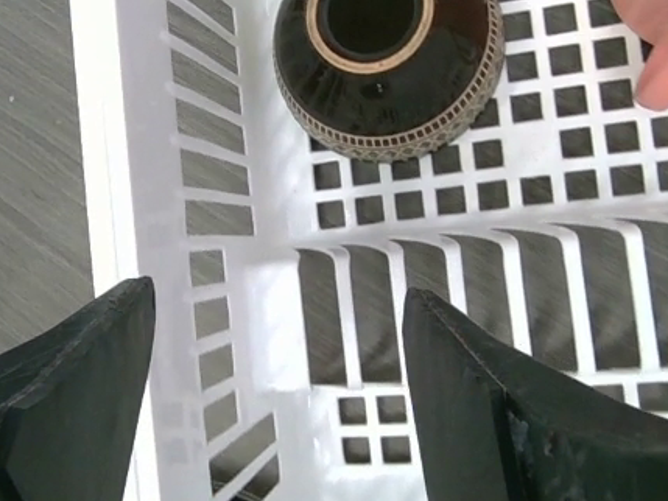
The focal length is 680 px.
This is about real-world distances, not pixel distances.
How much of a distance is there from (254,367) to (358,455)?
0.092 metres

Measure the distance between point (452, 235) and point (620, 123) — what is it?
0.093 metres

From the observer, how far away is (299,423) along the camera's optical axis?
12.56 inches

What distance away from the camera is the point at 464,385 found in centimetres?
9.9

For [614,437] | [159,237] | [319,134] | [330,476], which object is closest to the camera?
[614,437]

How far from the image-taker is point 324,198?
34.3 cm

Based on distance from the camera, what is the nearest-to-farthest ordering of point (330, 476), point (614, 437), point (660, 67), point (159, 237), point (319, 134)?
point (614, 437) → point (159, 237) → point (660, 67) → point (319, 134) → point (330, 476)

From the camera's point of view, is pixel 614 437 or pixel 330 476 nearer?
pixel 614 437

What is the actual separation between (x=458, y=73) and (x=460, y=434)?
0.707 feet

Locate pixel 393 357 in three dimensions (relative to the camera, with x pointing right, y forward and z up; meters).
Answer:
(0.029, 0.348, -0.054)

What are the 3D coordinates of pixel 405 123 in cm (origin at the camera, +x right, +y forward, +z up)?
(3.1, 29.8, 5.6)

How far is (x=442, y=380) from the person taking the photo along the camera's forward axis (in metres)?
0.112

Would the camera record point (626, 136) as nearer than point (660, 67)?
No

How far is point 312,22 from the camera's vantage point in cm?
28.2

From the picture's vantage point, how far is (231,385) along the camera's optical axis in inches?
10.52

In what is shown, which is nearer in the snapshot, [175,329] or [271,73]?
[175,329]

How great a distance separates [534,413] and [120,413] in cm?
7.6

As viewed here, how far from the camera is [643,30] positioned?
302 mm

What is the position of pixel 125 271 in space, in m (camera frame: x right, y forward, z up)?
(-0.070, 0.220, -0.007)

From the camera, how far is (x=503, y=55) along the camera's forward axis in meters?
0.315

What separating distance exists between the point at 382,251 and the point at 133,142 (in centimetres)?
15.8

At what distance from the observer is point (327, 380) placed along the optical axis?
355mm

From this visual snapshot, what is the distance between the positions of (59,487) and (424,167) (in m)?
0.268
